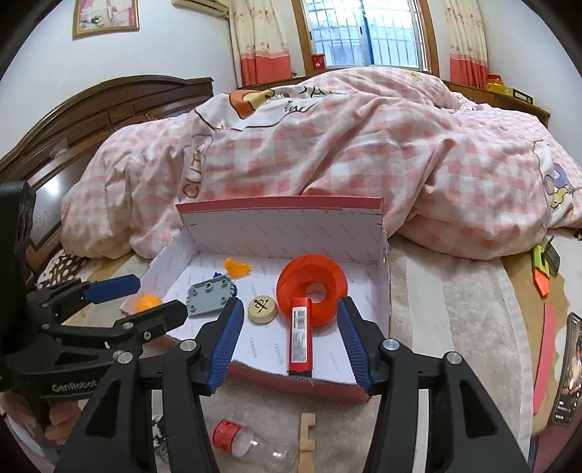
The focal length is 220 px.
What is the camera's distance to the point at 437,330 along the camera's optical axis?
173mm

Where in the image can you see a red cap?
(225, 434)

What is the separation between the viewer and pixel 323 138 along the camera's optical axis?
9.61 inches

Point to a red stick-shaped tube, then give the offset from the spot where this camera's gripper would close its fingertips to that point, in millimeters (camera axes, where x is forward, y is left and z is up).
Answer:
(301, 336), offset (48, -7, -41)

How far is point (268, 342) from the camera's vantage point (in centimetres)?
20.2

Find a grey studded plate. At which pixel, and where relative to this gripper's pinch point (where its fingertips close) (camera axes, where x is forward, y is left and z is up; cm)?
(209, 292), offset (12.4, 10.0, -2.1)

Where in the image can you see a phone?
(567, 366)

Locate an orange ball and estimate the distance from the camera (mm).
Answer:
(146, 301), 220 mm

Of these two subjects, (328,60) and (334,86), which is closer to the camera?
(334,86)

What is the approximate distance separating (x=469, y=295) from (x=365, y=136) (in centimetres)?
21.9

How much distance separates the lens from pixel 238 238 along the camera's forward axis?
0.30 metres

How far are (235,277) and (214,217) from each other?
0.08 metres

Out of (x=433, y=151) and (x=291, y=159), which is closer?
(x=433, y=151)

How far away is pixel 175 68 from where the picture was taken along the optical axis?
3.800ft

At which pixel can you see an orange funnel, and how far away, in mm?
[311, 289], 229 mm

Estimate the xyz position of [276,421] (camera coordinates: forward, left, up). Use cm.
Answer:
(14.1, 1.2, -14.4)

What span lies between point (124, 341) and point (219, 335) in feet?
0.19

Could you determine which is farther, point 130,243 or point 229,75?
point 229,75

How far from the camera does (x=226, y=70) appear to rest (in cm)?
176.3

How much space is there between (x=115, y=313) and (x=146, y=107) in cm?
141.0

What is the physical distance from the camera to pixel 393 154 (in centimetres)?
22.3

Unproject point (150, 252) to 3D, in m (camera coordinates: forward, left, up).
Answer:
(0.326, 0.240, -0.013)

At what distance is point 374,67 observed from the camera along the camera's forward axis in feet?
1.37
